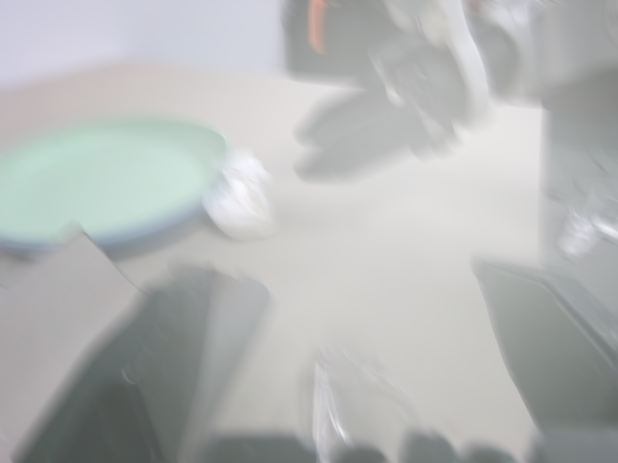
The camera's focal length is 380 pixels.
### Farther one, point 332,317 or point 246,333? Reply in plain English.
Point 332,317 is the more distant one.

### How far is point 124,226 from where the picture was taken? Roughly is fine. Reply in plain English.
Roughly 24 cm from the viewpoint.

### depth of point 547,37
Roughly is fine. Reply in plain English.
Point 547,37 sits about 21 cm away.

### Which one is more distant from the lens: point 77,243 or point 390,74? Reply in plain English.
Point 390,74 is further.

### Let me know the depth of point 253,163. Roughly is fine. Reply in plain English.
It's roughly 29 cm from the lens.

